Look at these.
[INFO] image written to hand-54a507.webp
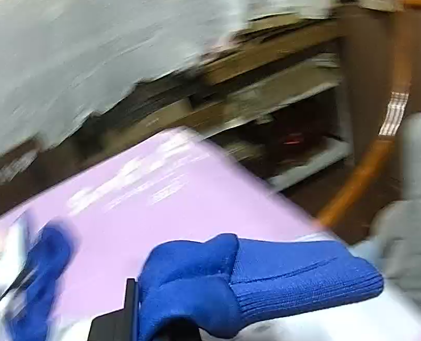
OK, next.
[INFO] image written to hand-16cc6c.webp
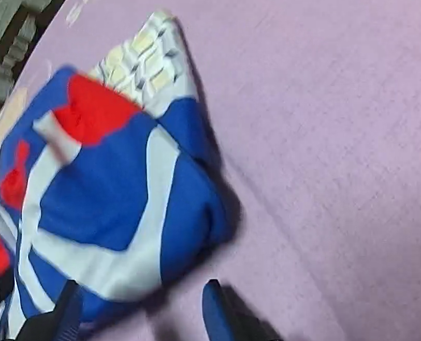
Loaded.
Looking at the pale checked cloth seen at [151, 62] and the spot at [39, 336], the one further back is the pale checked cloth seen at [151, 62].
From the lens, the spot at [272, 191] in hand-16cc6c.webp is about 0.12 meters away.
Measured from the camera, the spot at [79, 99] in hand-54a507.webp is 1.08 meters away.
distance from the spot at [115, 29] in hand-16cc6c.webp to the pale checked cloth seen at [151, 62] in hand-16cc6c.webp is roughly 0.13 meters
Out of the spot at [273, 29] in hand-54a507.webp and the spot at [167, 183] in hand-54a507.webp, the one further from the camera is the spot at [273, 29] in hand-54a507.webp.
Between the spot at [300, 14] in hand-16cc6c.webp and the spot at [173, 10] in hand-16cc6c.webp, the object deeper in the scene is the spot at [173, 10] in hand-16cc6c.webp.
